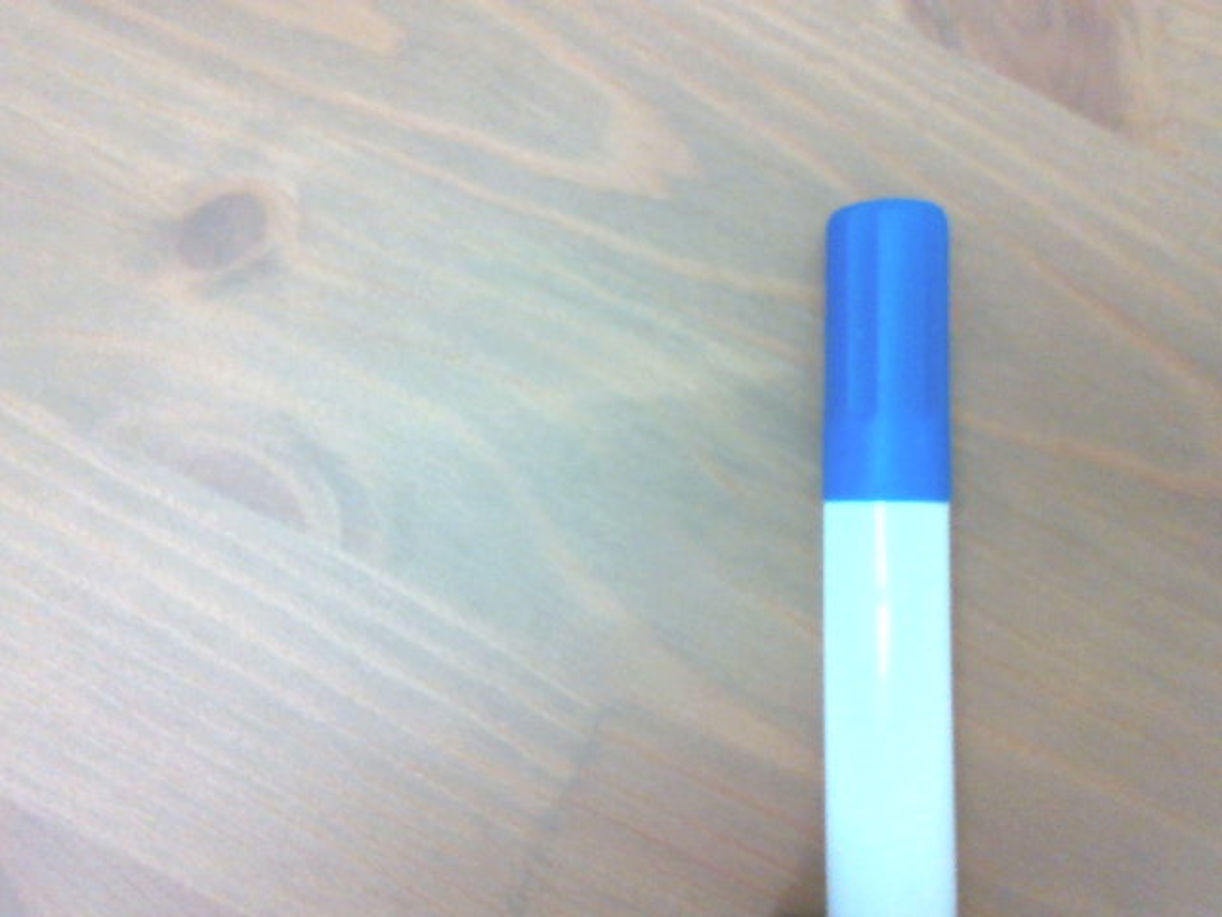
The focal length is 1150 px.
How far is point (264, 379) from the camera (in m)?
0.154
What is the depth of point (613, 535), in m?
0.154
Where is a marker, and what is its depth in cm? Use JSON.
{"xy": [888, 711], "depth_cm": 13.6}
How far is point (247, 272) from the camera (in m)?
0.154
